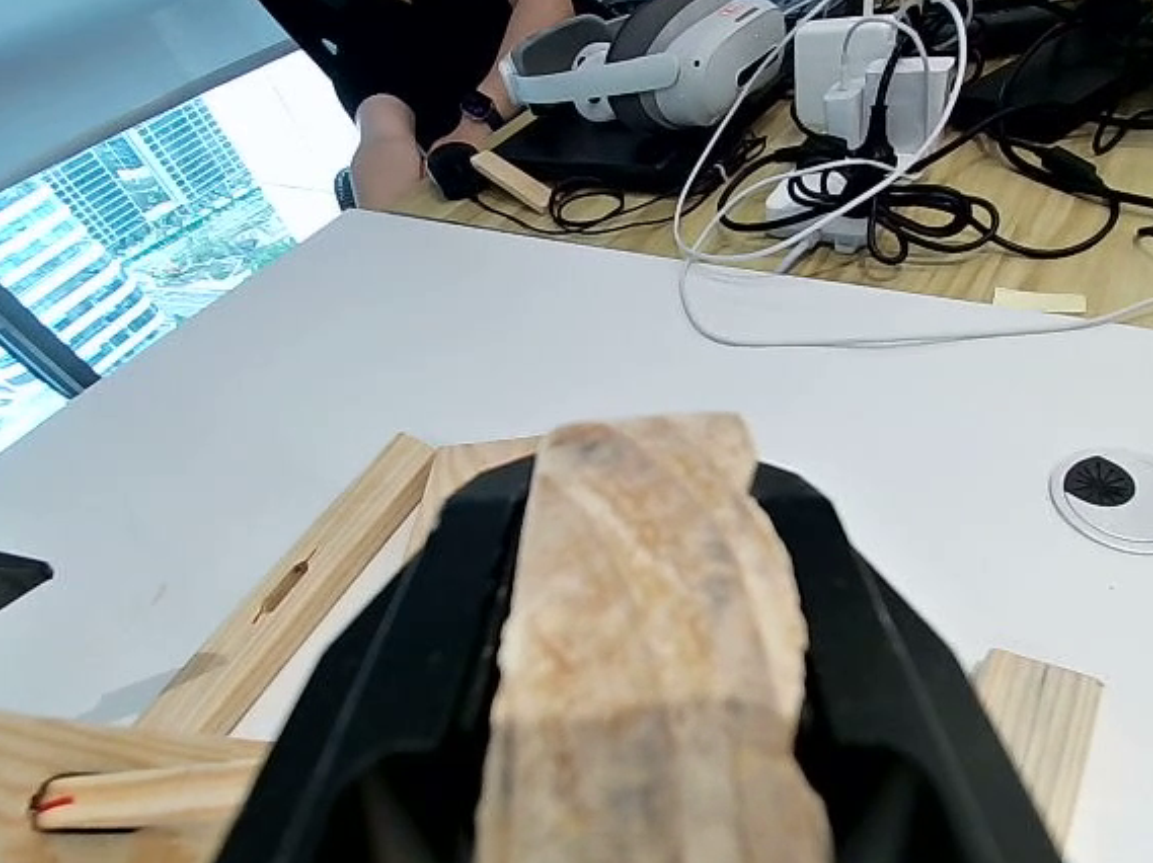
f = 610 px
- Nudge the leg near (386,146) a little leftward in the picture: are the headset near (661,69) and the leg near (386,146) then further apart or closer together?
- Further apart
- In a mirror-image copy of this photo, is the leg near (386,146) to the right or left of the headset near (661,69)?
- Right
